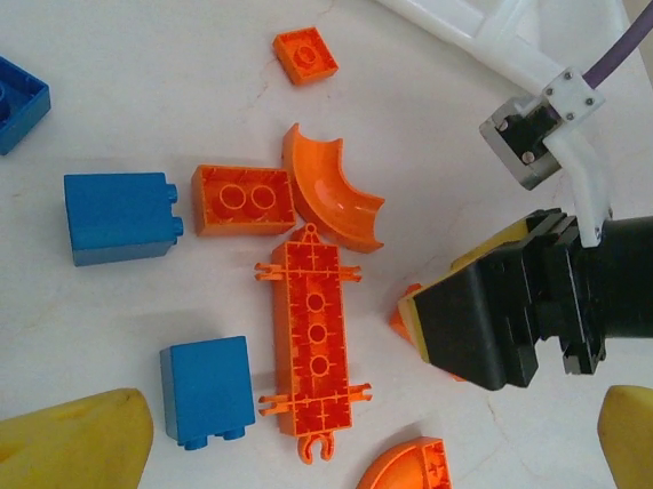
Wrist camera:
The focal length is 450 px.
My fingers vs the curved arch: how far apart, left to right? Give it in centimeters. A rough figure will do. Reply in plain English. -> 2 centimetres left, roughly.
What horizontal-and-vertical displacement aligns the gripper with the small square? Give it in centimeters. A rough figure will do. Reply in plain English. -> Needs 4 centimetres left and 6 centimetres up to point at the small square.
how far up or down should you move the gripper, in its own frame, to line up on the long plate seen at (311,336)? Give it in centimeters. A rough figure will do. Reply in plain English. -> The gripper's vertical error to the long plate seen at (311,336), expressed in its own frame, is 7 centimetres down.
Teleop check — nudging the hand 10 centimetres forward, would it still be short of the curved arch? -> yes
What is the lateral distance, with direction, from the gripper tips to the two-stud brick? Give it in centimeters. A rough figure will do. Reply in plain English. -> 7 centimetres left to line up with the two-stud brick.
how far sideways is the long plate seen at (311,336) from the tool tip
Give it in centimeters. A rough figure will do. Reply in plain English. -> That's 3 centimetres left.
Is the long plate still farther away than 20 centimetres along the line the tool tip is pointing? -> no
